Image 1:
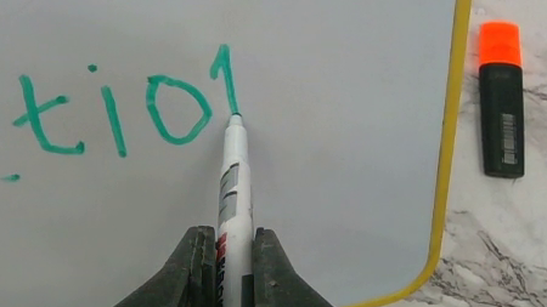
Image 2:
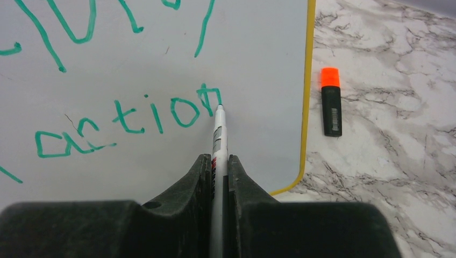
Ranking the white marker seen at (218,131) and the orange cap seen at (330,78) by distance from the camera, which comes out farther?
orange cap
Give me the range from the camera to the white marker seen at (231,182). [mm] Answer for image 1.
162
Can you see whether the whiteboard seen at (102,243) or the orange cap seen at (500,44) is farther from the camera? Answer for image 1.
orange cap
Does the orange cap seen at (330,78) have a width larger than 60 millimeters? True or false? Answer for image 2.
False
